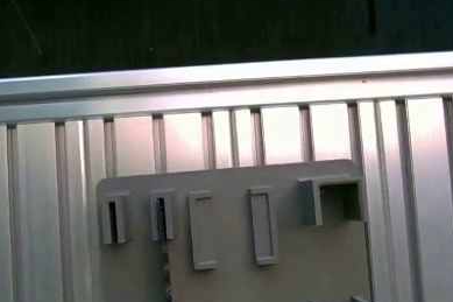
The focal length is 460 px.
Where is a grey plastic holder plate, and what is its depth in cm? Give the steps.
Location: (267, 244)
Edge pixels: (105, 299), (368, 279)
Apparent size = sqrt((368 - 105)**2 + (299 - 279)**2) = 264 px
Real size ~ 20.5 cm
Distance from the camera = focal length * real size / apparent size = 460 * 20.5 / 264 = 35.7 cm
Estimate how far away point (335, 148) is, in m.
0.372
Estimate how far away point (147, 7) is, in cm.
118.5
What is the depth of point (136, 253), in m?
0.359
